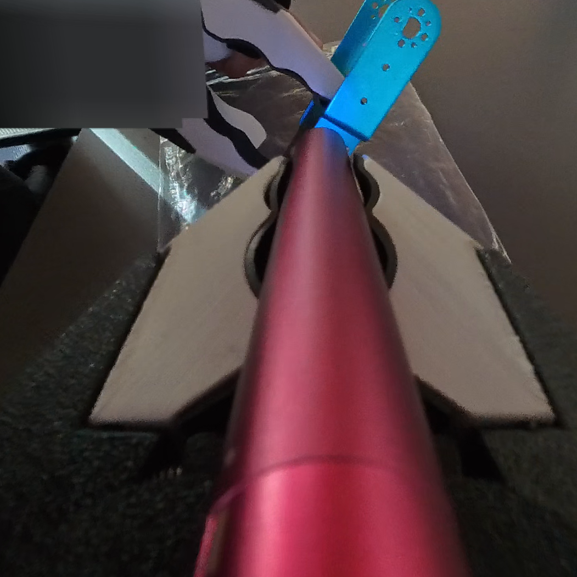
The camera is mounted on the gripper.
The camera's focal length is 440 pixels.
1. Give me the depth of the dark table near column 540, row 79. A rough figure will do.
Approx. 260 mm
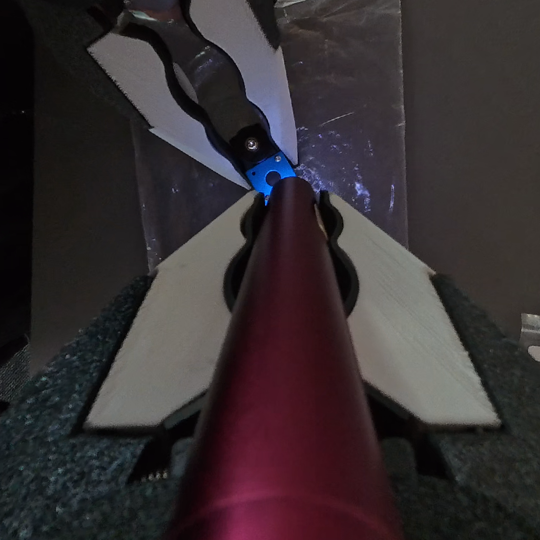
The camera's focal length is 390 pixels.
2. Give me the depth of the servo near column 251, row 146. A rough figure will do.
Approx. 203 mm
